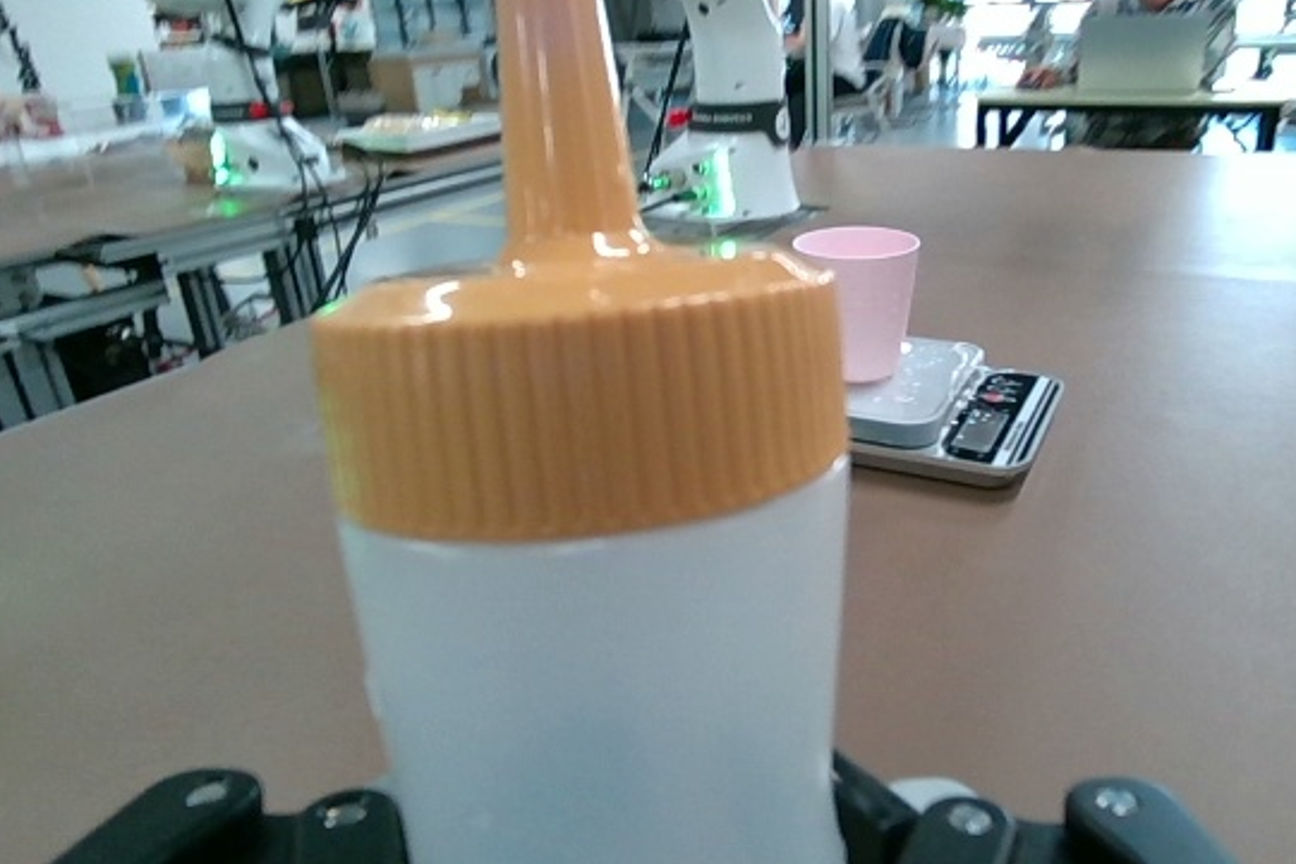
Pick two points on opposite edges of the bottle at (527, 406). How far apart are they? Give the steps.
Actual size: about 4.8 cm
Edge pixels: (325, 409), (842, 403)
Size in pixels = sqrt((842 - 325)^2 + (409 - 403)^2) = 517 px
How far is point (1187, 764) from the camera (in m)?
0.329
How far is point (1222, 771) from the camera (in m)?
0.326
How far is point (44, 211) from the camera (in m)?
1.505
